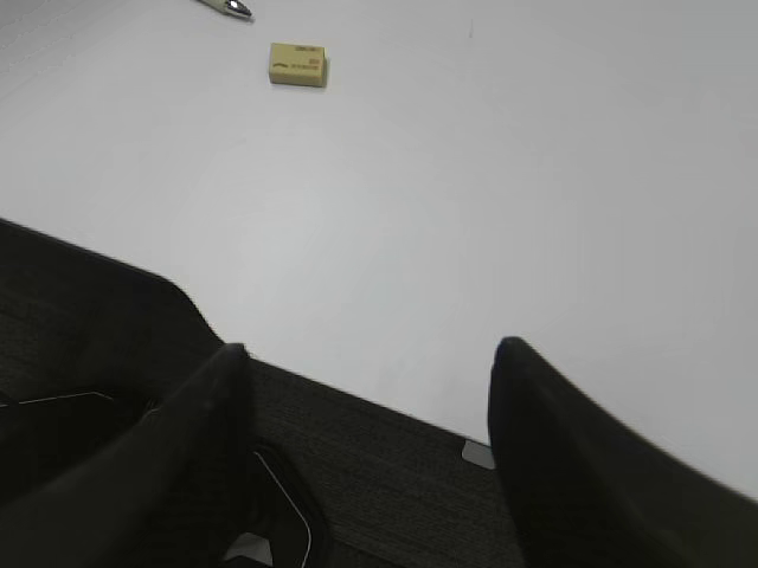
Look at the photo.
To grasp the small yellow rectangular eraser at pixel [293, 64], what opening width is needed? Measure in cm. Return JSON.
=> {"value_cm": 2.3}
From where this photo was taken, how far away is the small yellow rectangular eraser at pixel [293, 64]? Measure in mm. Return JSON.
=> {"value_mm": 343}
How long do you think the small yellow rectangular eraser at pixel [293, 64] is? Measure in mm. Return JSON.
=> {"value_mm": 32}
